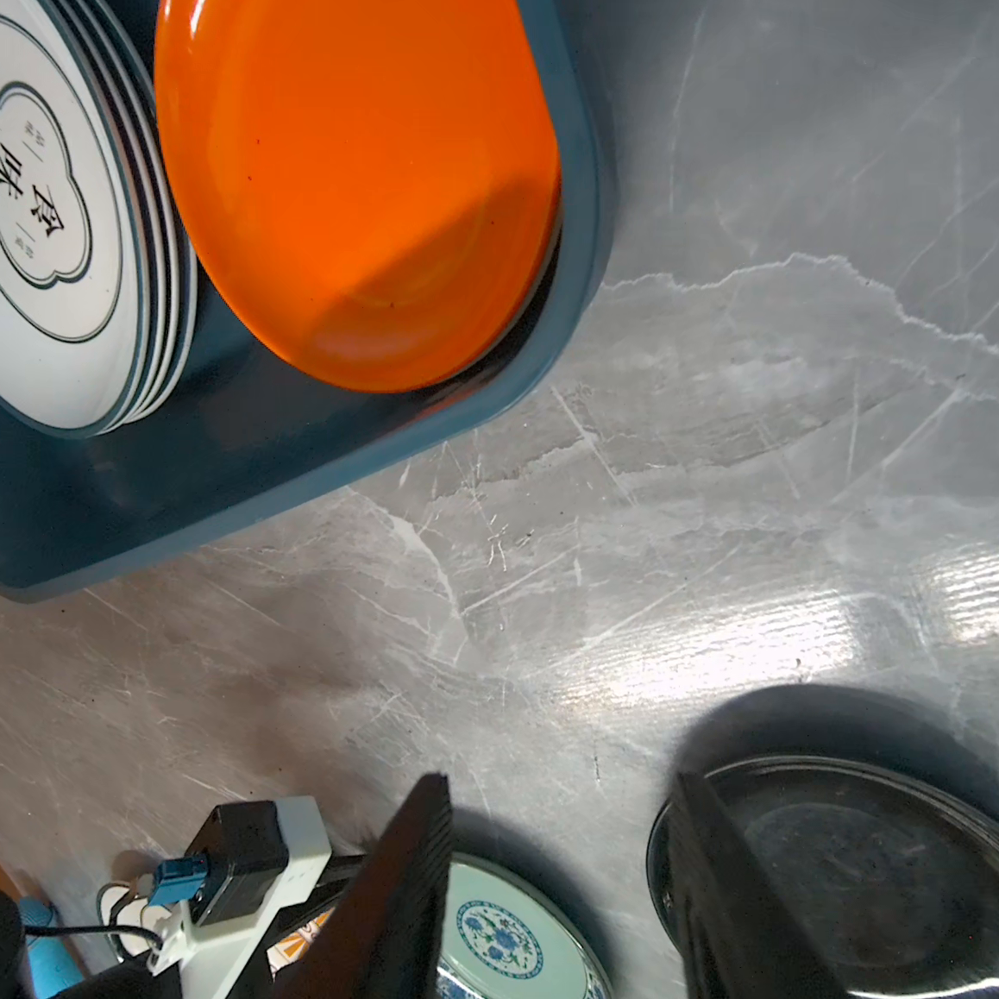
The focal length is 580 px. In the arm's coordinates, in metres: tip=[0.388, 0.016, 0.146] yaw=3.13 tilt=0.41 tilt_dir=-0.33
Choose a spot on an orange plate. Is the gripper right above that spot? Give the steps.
Orange plate: pixel (357, 137)
Going straight down, the gripper lands at: (693, 498)
Gap right in the image ≈ -0.117 m
Gap up in the image ≈ 0.113 m
Image right, in the arm's axes = (cos(yaw), sin(yaw)) = (cos(3.13), sin(3.13)) = (-1.000, 0.012)
Image up, in the arm's axes = (-sin(yaw), cos(yaw)) = (-0.012, -1.000)
Move = gap right · image right + gap up · image up = -0.117 · (-1.000, 0.012) + 0.113 · (-0.012, -1.000) = (0.116, -0.114) m
Goal = tip + move = (0.388, 0.016) + (0.116, -0.114) = (0.504, -0.098) m
Length of the move = √(0.116² + (-0.114)²) = 0.163 m
Lined up (within 0.02 m)? 0.163 ≥ 0.02, so no
